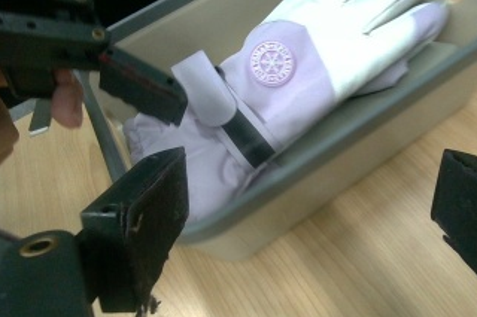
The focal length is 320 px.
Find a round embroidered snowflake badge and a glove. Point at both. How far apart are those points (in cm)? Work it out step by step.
Round embroidered snowflake badge: pixel (270, 57), depth ≈ 20.9 cm
Glove: pixel (333, 45), depth ≈ 20.5 cm
Offset across the image ≈ 4.0 cm
Depth offset = 20.9 - 20.5 = 0.4 cm
Distance = √(offset across the image² + depth offset²) = √(4.0² + 0.4²) = 4.0 cm
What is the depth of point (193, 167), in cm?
18.9
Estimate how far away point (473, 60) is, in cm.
18.0
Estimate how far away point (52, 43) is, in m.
0.124
